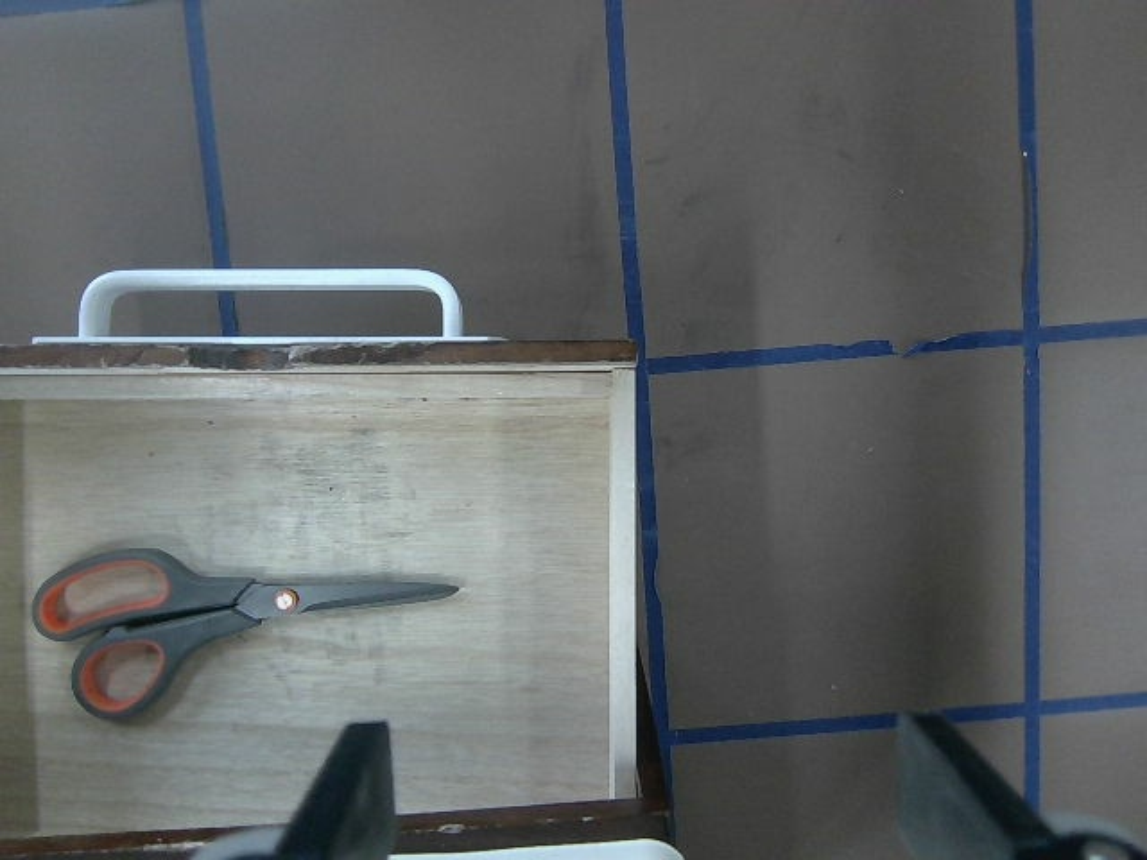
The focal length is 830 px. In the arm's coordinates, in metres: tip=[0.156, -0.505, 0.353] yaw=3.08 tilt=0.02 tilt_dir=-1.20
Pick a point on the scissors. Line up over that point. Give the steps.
Scissors: pixel (156, 610)
Spot straight below the gripper: (610, 527)
Gap right in the image ≈ -0.212 m
Gap up in the image ≈ -0.038 m
Image right, in the arm's axes = (cos(yaw), sin(yaw)) = (cos(3.08), sin(3.08)) = (-0.998, 0.062)
Image up, in the arm's axes = (-sin(yaw), cos(yaw)) = (-0.062, -0.998)
Move = gap right · image right + gap up · image up = -0.212 · (-0.998, 0.062) + (-0.038) · (-0.062, -0.998) = (0.214, 0.025) m
New position = tip + move = (0.156, -0.505) + (0.214, 0.025) = (0.370, -0.480) m
Distance to move = √(0.214² + 0.025²) = 0.215 m
Lined up before moving (within 0.02 m)? 0.215 ≥ 0.02, so no
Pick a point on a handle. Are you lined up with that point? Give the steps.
Handle: pixel (120, 586)
Spot straight below the gripper: (610, 527)
Gap right in the image ≈ -0.231 m
Gap up in the image ≈ -0.028 m
Image right, in the arm's axes = (cos(yaw), sin(yaw)) = (cos(3.08), sin(3.08)) = (-0.998, 0.062)
Image up, in the arm's axes = (-sin(yaw), cos(yaw)) = (-0.062, -0.998)
Move = gap right · image right + gap up · image up = -0.231 · (-0.998, 0.062) + (-0.028) · (-0.062, -0.998) = (0.232, 0.014) m
New position = tip + move = (0.156, -0.505) + (0.232, 0.014) = (0.388, -0.491) m
Distance to move = √(0.232² + 0.014²) = 0.232 m
Lined up (within 0.02 m)? 0.232 ≥ 0.02, so no
